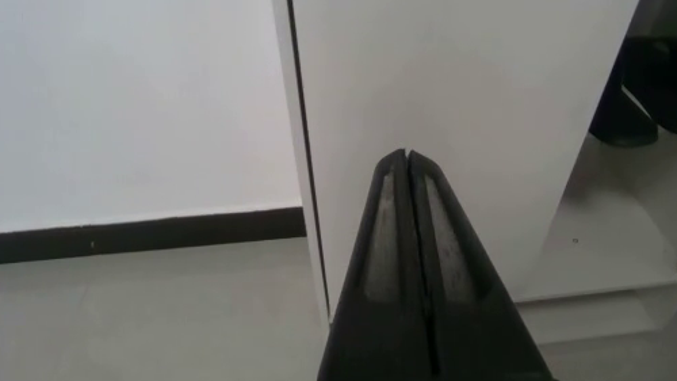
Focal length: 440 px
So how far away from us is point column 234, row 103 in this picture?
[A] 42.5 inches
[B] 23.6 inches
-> B
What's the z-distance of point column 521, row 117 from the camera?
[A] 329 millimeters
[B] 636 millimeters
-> A
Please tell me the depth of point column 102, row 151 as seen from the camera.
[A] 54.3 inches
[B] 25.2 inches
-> B
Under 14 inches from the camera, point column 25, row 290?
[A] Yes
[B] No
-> B
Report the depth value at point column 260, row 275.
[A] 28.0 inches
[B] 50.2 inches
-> A
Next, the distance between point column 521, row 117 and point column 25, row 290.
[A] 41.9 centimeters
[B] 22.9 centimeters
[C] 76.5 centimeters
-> C
